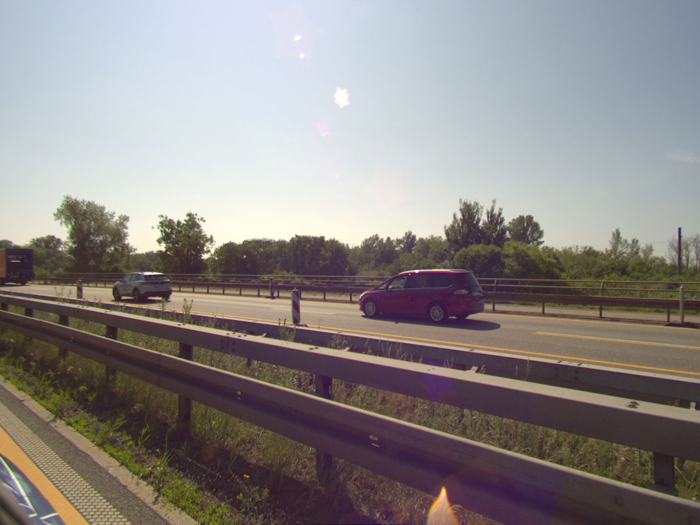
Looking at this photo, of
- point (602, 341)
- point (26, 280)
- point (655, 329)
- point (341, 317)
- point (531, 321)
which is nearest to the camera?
point (602, 341)

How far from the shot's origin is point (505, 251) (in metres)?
25.0

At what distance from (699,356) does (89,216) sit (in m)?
67.9

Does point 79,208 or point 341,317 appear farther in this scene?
point 79,208

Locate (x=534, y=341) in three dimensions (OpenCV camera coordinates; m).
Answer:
(4.67, 1.94, 10.91)

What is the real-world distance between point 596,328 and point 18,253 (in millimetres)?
57038

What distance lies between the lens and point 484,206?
2729cm

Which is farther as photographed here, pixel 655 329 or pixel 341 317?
pixel 341 317

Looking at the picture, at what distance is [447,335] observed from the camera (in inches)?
474

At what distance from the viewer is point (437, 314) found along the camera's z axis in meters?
14.3

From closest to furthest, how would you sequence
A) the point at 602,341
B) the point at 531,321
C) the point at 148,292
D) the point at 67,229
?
the point at 602,341
the point at 531,321
the point at 148,292
the point at 67,229

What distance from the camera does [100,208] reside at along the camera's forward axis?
66.1 metres

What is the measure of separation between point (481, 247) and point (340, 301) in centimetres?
854

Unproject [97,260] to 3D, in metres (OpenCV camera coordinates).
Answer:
(-35.49, -0.35, 62.26)

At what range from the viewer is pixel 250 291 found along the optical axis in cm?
3459

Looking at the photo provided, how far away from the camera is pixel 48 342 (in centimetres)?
860

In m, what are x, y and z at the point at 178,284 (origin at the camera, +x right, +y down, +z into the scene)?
(-9.30, 1.14, 23.97)

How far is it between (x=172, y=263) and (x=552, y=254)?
1501 inches

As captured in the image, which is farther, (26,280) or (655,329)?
(26,280)

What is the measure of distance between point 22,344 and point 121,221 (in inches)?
2475

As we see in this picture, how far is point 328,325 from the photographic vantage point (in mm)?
14554

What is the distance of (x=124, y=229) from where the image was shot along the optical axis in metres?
64.1

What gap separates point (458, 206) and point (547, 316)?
42.1 feet
